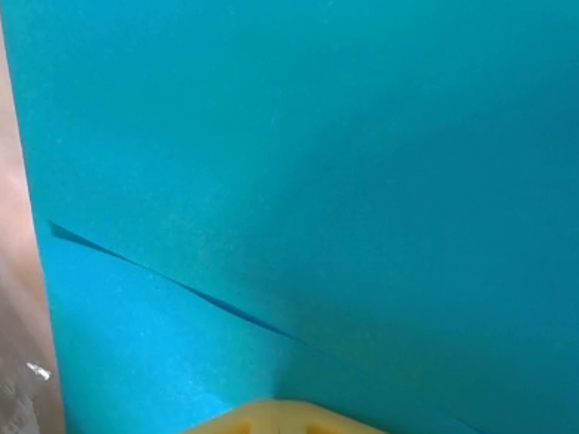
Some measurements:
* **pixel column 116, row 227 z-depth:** 4 in
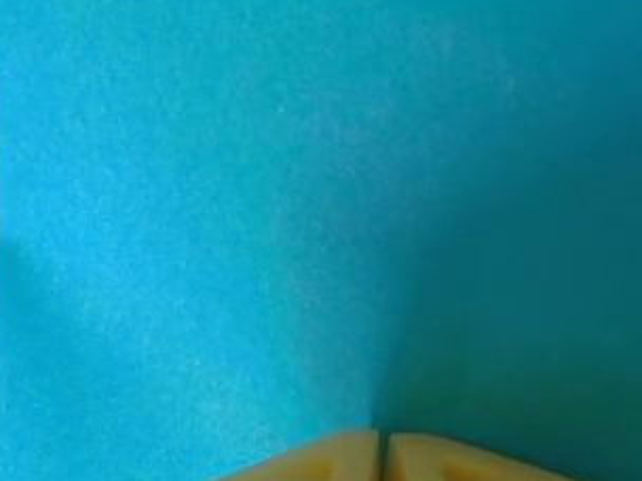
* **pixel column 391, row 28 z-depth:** 3 in
